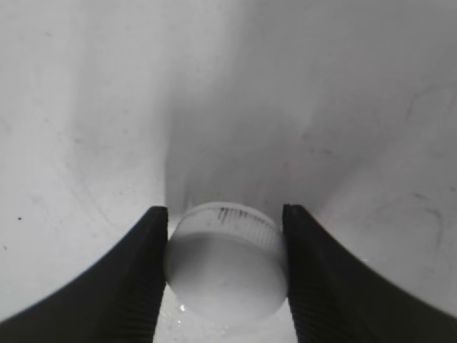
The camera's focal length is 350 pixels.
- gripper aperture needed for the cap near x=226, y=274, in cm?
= 3.6
